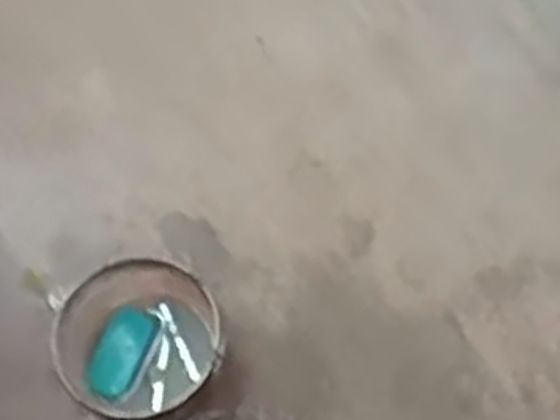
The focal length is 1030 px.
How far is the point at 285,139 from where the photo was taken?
1540mm

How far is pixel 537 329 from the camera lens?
139.0 cm

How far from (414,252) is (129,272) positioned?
405 millimetres

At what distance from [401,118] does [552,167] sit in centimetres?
25.6

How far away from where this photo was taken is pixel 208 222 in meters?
1.553

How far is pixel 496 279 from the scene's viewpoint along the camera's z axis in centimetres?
138.9

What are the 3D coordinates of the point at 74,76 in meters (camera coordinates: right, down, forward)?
(-0.312, -0.205, 1.618)

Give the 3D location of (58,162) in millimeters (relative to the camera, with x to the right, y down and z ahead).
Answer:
(-335, -73, 1618)

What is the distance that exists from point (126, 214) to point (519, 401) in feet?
2.043

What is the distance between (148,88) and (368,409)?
584mm

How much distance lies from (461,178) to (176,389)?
1.939 ft

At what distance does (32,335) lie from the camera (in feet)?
5.061

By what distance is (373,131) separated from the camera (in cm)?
164.3

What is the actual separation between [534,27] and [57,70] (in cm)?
74.5

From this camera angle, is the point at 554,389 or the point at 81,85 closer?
the point at 554,389

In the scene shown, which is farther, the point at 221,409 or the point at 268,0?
the point at 268,0

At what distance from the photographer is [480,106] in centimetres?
163.4

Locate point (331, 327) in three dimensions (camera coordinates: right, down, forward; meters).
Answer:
(0.074, 0.169, 1.477)

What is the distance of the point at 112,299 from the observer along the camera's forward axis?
53.69 inches

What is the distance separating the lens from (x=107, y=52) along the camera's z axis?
5.264 ft

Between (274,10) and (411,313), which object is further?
(274,10)
